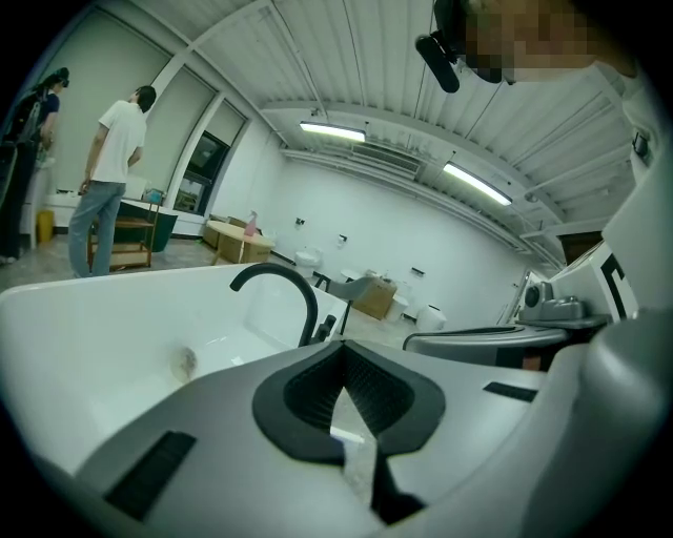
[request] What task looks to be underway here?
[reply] It looks like a gripper is being worked at a white basin, possibly to clean it or pick something up from it.
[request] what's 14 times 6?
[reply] 14 times 6 is 84.
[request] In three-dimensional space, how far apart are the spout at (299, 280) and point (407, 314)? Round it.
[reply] They're about 3.4 m apart.
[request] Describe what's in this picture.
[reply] A fisheye view over a gray gripper shows a white basin with a black curved faucet, in a white-walled room with people and some furniture in the background.
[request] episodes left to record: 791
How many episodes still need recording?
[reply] There are 791 episodes left to record.
